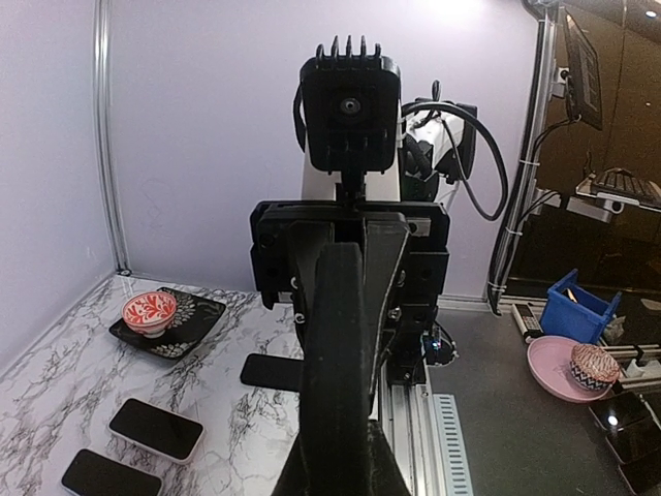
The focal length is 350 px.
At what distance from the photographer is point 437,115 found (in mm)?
380

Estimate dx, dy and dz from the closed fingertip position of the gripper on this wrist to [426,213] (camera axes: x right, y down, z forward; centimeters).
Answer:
(4.5, -7.5, 8.4)

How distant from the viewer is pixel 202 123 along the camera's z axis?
72.2 centimetres

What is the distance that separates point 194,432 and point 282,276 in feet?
1.273

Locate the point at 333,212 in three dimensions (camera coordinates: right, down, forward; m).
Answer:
(-0.002, -0.021, 0.170)

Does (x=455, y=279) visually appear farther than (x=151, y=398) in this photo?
Yes

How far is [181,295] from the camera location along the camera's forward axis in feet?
2.372

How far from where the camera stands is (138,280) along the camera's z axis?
2.630ft

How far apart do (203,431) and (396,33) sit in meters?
0.792

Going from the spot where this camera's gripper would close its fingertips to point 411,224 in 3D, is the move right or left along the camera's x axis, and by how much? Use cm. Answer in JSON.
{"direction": "right", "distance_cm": 3.7}

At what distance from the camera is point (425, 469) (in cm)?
41.4

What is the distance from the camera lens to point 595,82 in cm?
57.1

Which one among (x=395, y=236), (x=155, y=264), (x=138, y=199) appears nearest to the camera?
(x=395, y=236)

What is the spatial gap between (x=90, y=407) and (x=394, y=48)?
0.870 m

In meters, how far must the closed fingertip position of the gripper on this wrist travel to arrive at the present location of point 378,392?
0.496

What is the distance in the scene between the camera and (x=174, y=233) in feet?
2.770

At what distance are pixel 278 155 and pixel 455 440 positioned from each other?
653 mm

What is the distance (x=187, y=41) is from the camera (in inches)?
25.20

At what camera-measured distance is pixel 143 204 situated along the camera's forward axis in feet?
2.685

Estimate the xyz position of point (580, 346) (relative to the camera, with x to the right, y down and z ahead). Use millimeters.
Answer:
(494, 186, 571)

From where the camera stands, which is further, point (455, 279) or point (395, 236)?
point (455, 279)

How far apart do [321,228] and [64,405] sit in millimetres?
588

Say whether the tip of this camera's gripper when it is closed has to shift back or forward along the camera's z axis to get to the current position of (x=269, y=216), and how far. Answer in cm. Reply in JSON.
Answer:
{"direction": "forward", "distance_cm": 7.6}

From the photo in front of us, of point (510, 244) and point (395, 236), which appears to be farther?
point (510, 244)

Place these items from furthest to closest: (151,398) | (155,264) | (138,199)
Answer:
(155,264) → (138,199) → (151,398)

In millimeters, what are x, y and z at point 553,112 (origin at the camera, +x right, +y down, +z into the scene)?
(467, -308, 611)

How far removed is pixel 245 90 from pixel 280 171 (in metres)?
0.199
